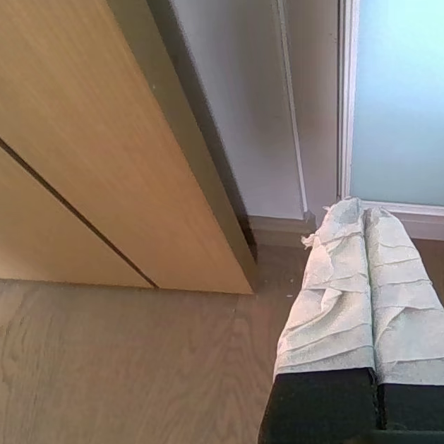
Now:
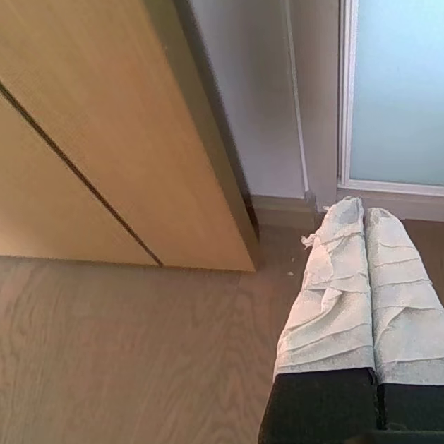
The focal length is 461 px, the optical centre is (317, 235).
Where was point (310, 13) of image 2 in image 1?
[308, 39]
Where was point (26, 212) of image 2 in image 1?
[15, 239]
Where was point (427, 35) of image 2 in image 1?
[430, 60]
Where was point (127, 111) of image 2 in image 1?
[115, 147]
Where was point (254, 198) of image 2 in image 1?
[251, 219]
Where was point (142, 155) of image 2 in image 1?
[133, 188]
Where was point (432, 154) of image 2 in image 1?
[434, 175]
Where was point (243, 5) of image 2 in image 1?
[237, 32]
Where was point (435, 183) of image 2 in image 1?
[438, 203]
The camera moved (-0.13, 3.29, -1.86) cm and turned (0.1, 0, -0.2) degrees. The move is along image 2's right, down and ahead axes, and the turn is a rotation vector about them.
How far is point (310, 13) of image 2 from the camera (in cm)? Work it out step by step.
In image 1: (308, 39)
Lens distortion: small
Corrected for the turn = (308, 39) rotated by (-0.1, 0, 0.2) degrees = (309, 40)
Parallax in y = 40 - 13 = 27 px
Pixels from centre = 40 - 235 = -195 px
Depth = (focal length * move down - pixels from centre * move ahead) / parallax = (461 * 3.29 - (-195) * (-1.86)) / 27 = (1516.69 - 362.7) / 27 = 1153.99 / 27 = 42.7 cm
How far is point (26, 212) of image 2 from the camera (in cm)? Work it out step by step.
In image 1: (15, 239)
Lens distortion: small
Corrected for the turn = (15, 239) rotated by (-0.1, 0, 0.2) degrees = (15, 239)
Parallax in y = 239 - 212 = 27 px
Pixels from centre = 239 - 235 = 4 px
Depth = (focal length * move down - pixels from centre * move ahead) / parallax = (461 * 3.29 - 4 * (-1.86)) / 27 = (1516.69 - (-7.44)) / 27 = 1524.13 / 27 = 56.4 cm
